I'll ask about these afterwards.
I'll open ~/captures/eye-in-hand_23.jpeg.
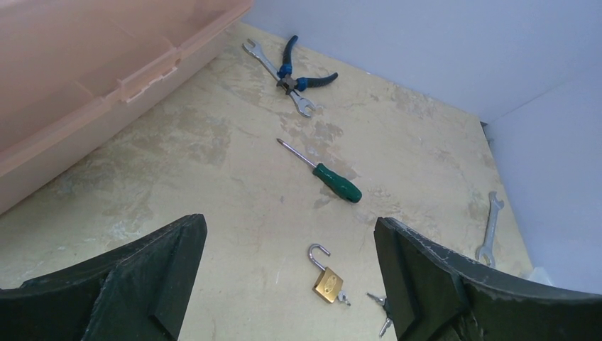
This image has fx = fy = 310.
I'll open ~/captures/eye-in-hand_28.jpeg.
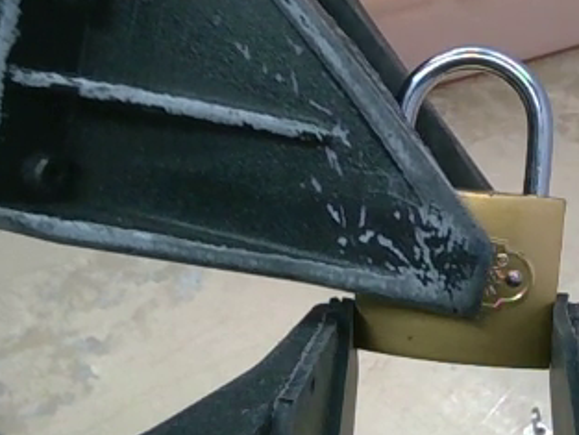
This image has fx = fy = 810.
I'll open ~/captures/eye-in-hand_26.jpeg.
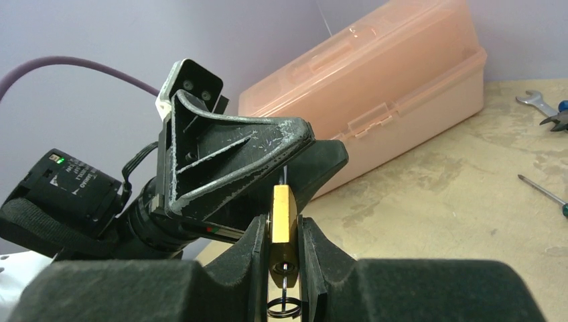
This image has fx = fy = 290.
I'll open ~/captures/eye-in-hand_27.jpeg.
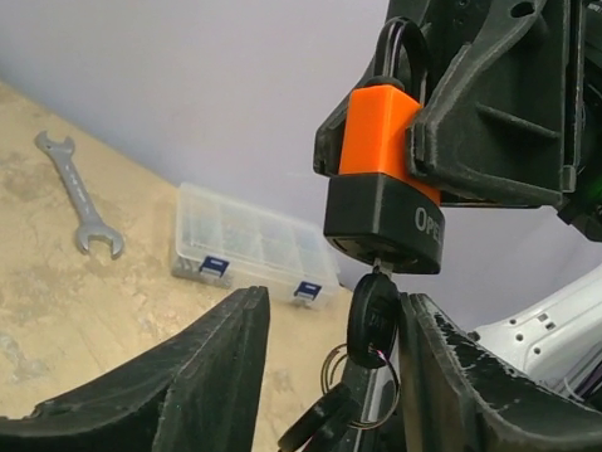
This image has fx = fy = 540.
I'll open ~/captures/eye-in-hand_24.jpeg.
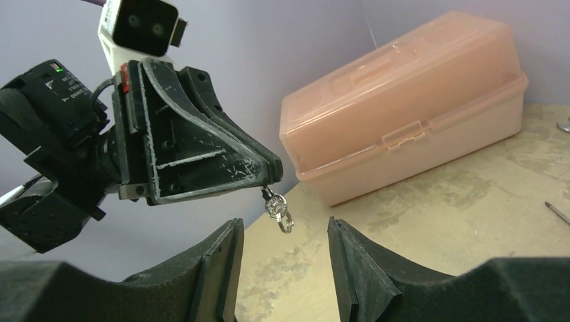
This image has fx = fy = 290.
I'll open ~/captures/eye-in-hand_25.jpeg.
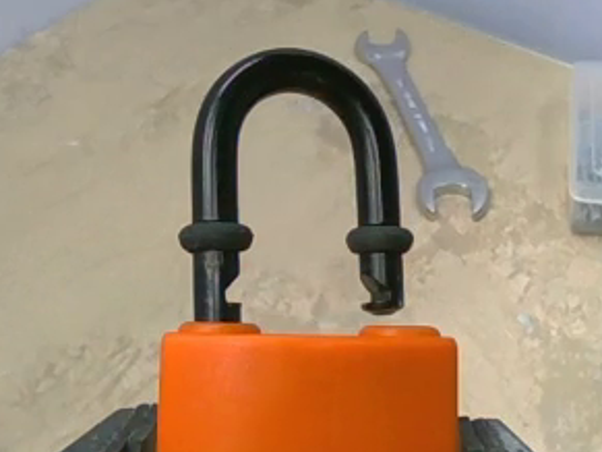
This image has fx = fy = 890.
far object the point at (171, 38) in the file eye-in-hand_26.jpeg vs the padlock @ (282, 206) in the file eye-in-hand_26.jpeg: the point at (171, 38) in the file eye-in-hand_26.jpeg
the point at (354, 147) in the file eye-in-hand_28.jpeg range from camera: 5.1 inches
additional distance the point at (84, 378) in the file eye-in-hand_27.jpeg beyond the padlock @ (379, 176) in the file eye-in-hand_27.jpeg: 12.9 inches
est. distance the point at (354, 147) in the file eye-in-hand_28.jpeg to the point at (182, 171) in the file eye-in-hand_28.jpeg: 1.1 inches
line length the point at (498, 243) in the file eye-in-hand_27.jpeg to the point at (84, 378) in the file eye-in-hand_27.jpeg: 20.9 inches
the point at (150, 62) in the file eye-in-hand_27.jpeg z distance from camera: 29.6 inches
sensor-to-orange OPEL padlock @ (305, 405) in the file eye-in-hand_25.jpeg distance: 4.6 inches
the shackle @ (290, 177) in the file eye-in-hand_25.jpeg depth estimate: 24.5 inches
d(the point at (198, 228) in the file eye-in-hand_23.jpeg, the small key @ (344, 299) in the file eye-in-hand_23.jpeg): 13.2 inches
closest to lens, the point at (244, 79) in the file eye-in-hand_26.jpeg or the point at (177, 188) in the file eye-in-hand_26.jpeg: the point at (177, 188) in the file eye-in-hand_26.jpeg
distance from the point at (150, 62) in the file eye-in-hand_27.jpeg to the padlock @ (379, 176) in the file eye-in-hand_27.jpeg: 27.1 inches
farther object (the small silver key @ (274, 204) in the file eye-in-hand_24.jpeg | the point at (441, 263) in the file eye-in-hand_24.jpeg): the point at (441, 263) in the file eye-in-hand_24.jpeg
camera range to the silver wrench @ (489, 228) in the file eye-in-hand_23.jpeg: 25.9 inches
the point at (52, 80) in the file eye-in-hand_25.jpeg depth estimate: 28.6 inches
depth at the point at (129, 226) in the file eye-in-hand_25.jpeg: 23.5 inches
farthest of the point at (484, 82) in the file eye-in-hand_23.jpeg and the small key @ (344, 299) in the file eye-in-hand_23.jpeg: the point at (484, 82) in the file eye-in-hand_23.jpeg
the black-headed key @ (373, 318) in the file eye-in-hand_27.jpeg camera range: 5.3 inches
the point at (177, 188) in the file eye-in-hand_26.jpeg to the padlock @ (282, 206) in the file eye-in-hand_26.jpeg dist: 2.5 inches
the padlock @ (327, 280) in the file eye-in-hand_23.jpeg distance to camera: 16.3 inches
